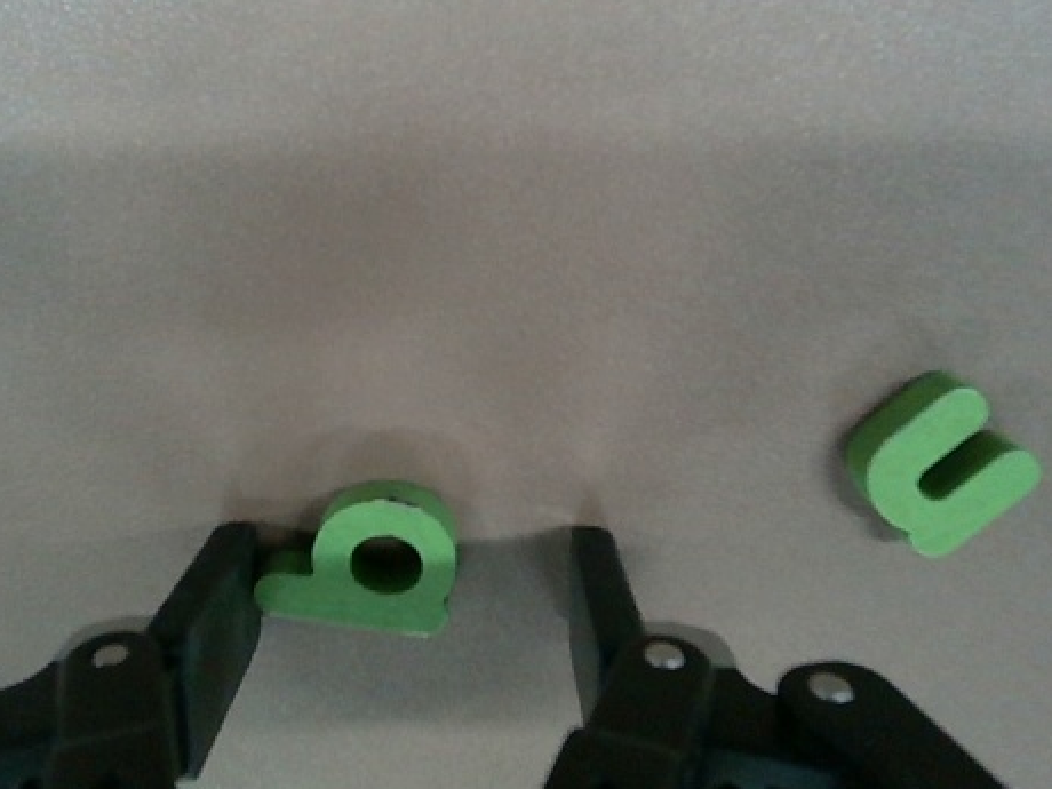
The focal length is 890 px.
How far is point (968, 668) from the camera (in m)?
0.157
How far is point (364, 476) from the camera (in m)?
0.149
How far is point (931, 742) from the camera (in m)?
0.096
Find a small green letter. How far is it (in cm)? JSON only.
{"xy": [927, 465], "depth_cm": 14.0}
